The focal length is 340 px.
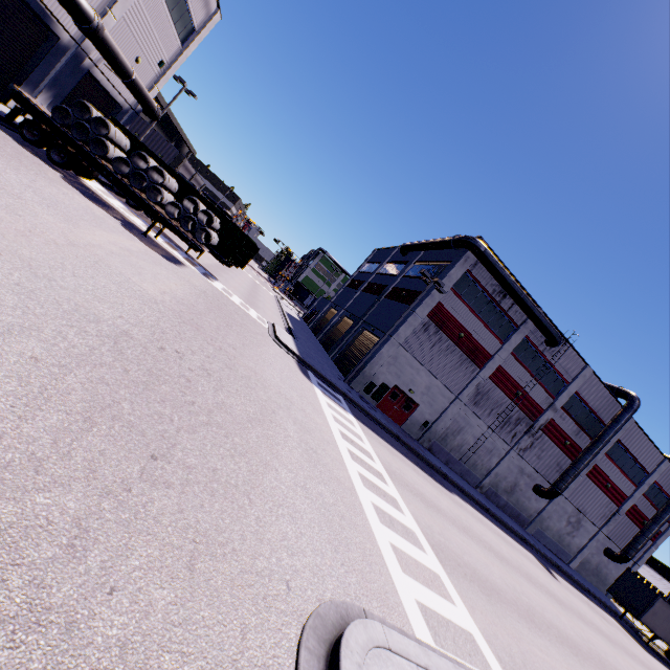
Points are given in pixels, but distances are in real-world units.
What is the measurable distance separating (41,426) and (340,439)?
377 inches

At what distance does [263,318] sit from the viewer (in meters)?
23.5

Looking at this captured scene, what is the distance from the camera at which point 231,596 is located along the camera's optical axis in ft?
12.0

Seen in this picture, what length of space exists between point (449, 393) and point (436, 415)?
2.15m

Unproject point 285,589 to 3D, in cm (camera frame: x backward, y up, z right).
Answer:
(-429, -327, -64)

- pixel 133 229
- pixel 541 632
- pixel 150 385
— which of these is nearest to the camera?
pixel 150 385

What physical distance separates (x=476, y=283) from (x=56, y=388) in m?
26.7

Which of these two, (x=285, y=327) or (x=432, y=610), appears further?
(x=285, y=327)

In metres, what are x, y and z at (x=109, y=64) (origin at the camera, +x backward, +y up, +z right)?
(-19.08, 15.41, -12.85)

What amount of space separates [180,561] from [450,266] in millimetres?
25604

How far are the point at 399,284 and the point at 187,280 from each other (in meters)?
21.1

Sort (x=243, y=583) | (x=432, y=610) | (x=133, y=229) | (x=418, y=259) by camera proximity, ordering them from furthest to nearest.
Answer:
(x=418, y=259), (x=133, y=229), (x=432, y=610), (x=243, y=583)

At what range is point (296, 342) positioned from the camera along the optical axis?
2364 cm

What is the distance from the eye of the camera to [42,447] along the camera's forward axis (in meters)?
3.49

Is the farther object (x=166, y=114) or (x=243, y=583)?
(x=166, y=114)

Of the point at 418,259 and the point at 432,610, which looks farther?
the point at 418,259

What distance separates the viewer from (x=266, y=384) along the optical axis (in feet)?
36.3

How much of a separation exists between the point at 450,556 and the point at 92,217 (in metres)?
17.1

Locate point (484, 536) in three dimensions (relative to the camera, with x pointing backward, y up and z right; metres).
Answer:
(-16.53, -9.94, 7.36)

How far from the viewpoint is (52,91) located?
1859cm

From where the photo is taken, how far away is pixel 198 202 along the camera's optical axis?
16656 millimetres

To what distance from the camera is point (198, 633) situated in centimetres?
309

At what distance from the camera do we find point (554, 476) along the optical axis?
32.0 meters
